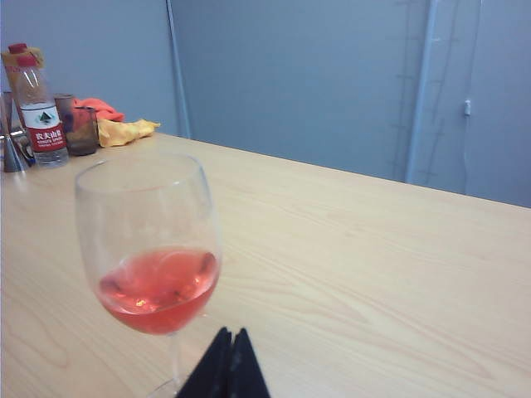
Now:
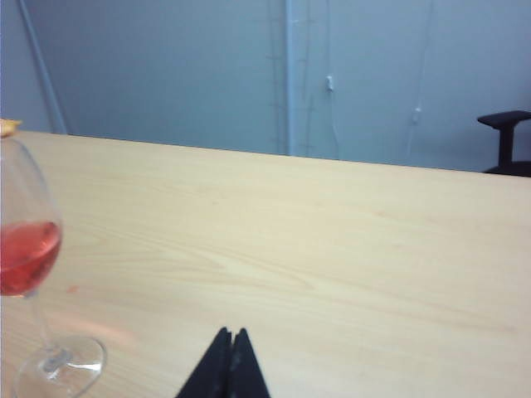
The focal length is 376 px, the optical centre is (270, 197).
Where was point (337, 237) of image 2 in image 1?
[516, 310]
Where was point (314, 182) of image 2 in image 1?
[473, 228]
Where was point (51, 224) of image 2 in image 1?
[211, 256]
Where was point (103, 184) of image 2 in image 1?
[232, 196]
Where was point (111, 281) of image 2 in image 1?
[241, 312]
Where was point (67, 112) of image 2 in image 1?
[194, 116]
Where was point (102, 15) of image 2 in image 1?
[238, 28]
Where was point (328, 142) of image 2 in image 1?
[454, 172]
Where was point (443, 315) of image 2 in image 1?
out of view
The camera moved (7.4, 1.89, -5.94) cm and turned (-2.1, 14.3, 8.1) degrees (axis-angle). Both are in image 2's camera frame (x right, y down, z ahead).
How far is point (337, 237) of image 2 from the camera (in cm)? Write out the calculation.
Match in image 1: (516, 310)
Lens distortion: small
Without the rotation = (516, 310) rotated by (2.1, -14.3, -8.1) degrees = (408, 258)
Parallax in x = 408 − 337 = 71 px
Pixels from centre = 408 − 270 = 138 px
Depth = (focal length × move right − pixels from centre × move ahead) ÷ parallax = (376 × 7.4 − 138 × (-5.94)) ÷ 71 = (2782.4 − (-819.72)) ÷ 71 = 3602.12 ÷ 71 = 50.7 cm
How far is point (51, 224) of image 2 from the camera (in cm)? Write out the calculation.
Match in image 1: (211, 256)
Lens distortion: small
Without the rotation = (211, 256) rotated by (2.1, -14.3, -8.1) degrees = (119, 261)
Parallax in x = 119 − 51 = 68 px
Pixels from centre = 119 − 270 = -151 px
Depth = (focal length × move right − pixels from centre × move ahead) ÷ parallax = (376 × 7.4 − (-151) × (-5.94)) ÷ 68 = (2782.4 − 896.94) ÷ 68 = 1885.46 ÷ 68 = 27.7 cm
